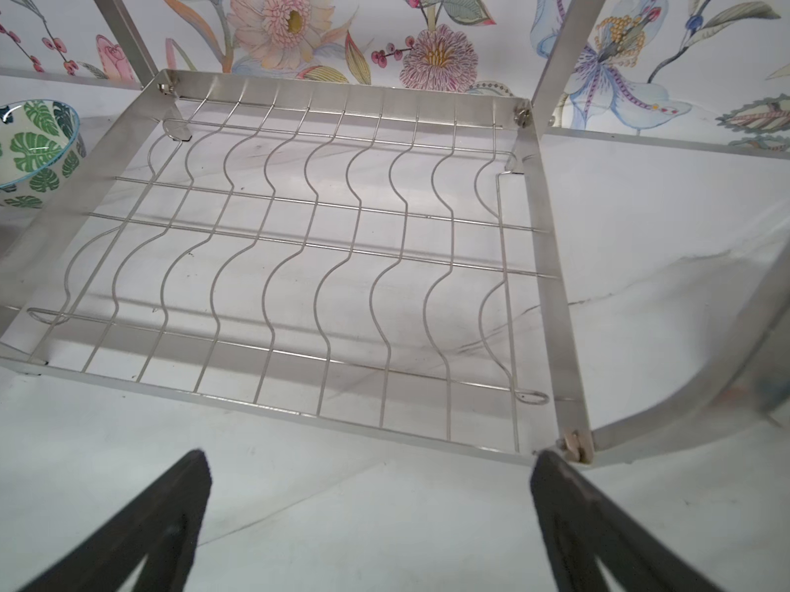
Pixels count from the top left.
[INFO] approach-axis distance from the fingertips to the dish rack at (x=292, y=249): 20.1 centimetres
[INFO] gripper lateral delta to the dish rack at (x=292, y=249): 6.7 centimetres to the left
